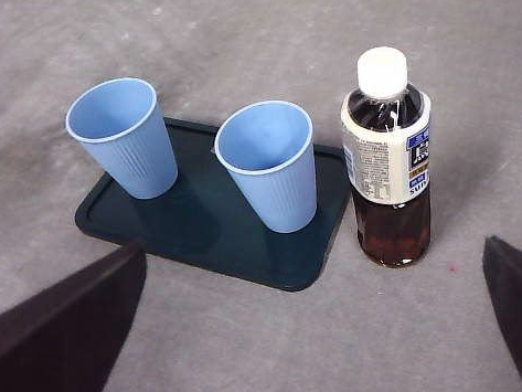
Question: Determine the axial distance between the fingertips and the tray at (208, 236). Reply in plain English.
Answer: Moving straight along its axis, the tool tip reaches the level of the tray at (208, 236) after 30.3 centimeters.

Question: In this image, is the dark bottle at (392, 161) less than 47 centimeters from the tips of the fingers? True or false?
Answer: True

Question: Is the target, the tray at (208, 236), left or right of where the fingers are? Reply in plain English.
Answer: The side of the gripper that the tray at (208, 236) is on is the left.

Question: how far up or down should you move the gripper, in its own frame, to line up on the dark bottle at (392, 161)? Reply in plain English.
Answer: The up/down move of the end effector in its own frame that lines it up with the dark bottle at (392, 161) is 6.3 centimeters down.

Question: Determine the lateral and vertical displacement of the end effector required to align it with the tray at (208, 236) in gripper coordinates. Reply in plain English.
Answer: The sideways and vertical offset from the gripper's axis to the tray at (208, 236) is 10.2 centimeters left and 19.0 centimeters down.

